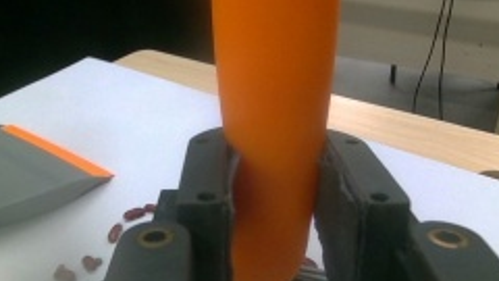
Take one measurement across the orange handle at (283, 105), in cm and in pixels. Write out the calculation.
Actual span ≈ 2.1 cm
Opposite edges: (221, 105), (327, 105)
Span in pixels = 327 - 221 = 106 px
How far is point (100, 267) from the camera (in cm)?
31.9
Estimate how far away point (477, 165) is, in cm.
40.8
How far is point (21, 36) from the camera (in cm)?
100.3
